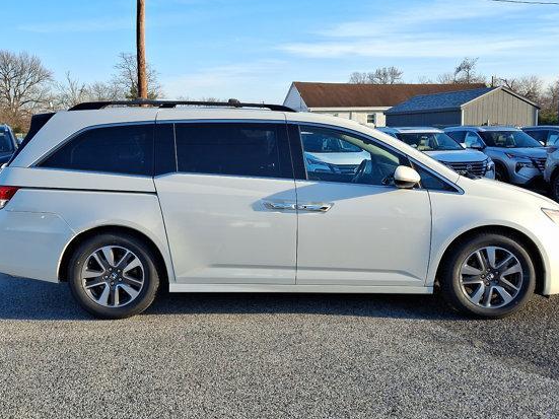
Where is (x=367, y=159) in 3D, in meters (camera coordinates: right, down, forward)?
(0.75, -0.42, 5.21)

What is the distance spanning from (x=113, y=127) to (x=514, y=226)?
3465mm

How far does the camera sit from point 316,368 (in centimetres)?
411

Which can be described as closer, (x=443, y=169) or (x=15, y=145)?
(x=443, y=169)

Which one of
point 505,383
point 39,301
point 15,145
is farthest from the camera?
point 15,145

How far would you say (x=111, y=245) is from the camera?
507cm

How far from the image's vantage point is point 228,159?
513cm

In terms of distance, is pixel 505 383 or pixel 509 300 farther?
pixel 509 300

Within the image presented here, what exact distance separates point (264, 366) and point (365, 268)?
4.47 ft

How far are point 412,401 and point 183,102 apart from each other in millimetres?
3326

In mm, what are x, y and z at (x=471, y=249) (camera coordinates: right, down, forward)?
(1587, 327, 5050)

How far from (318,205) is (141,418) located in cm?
226

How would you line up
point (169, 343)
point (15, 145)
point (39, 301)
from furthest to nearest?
point (15, 145) → point (39, 301) → point (169, 343)

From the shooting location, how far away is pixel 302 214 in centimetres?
499

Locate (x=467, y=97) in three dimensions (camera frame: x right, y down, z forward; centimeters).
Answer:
(1340, -797, 4359)

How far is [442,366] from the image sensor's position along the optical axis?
4143mm

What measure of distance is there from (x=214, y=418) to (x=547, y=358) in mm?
2404

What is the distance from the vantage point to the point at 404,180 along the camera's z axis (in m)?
4.91

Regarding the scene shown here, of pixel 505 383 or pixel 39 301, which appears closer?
pixel 505 383

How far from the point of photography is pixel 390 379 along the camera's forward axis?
3.93 m

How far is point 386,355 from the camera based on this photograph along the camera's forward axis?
4339 mm

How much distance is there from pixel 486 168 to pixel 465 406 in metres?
9.86

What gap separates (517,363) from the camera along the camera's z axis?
4197mm
